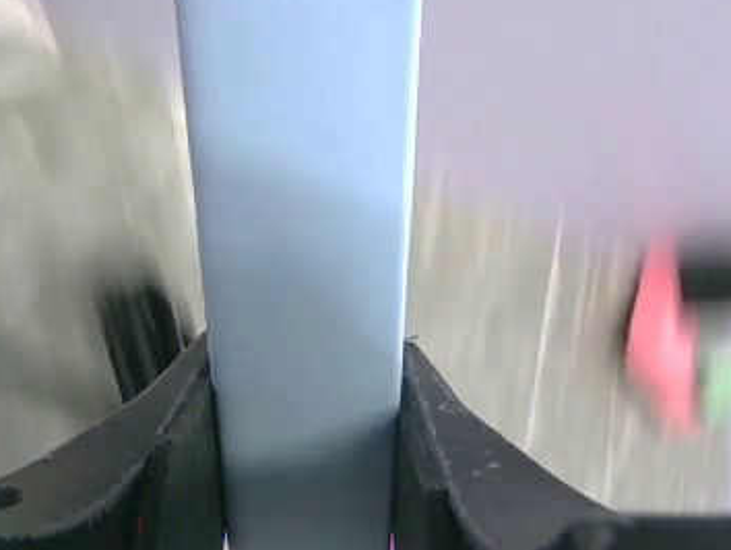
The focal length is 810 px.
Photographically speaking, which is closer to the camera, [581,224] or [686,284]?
[581,224]

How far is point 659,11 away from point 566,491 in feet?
0.994

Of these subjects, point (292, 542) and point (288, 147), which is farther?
point (292, 542)

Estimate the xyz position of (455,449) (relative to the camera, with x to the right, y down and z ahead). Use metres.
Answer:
(0.010, 0.020, 0.092)

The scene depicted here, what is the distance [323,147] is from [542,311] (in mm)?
555

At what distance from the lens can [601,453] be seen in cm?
67.1

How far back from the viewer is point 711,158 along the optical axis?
19.33 inches

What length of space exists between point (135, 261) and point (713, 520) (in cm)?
37.5

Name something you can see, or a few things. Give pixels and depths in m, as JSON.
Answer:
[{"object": "pale blue plug", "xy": [298, 129], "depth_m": 0.099}]

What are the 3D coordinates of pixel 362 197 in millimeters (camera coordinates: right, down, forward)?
(0, -10, 104)

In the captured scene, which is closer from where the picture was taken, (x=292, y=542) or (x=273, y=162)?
(x=273, y=162)

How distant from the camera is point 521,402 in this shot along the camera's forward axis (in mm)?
599

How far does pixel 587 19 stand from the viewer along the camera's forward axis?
0.345 m

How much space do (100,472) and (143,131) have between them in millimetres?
339

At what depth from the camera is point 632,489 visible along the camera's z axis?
70.0 cm

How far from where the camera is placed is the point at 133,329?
0.346 meters

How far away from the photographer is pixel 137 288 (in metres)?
0.350

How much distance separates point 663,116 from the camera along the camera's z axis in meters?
0.438
